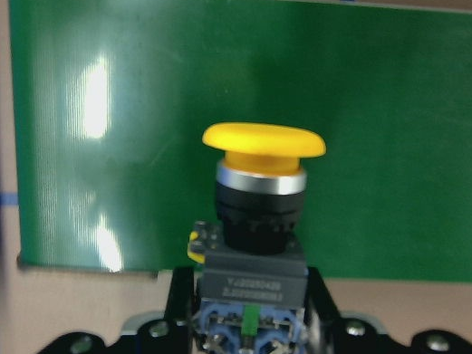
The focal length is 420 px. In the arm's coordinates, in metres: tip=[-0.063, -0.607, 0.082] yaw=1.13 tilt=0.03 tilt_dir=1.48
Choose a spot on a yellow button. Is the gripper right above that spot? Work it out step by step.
Yellow button: at (263, 183)
Where the gripper would land: (239, 235)
Error right in the image ≈ 0.002 m
Error up in the image ≈ 0.046 m
Image right, in the arm's axes = (cos(yaw), sin(yaw)) = (cos(1.13), sin(1.13)) = (0.427, 0.904)
Image up, in the arm's axes = (-sin(yaw), cos(yaw)) = (-0.904, 0.427)
Move = error right × image right + error up × image up = 0.002 × (0.427, 0.904) + 0.046 × (-0.904, 0.427) = (-0.041, 0.021) m
Target = tip + move = (-0.063, -0.607) + (-0.041, 0.021) = (-0.104, -0.586) m
Length of the move = √((-0.041)² + 0.021²) = 0.046 m
Lined up (within 0.02 m)? 0.046 ≥ 0.02, so no
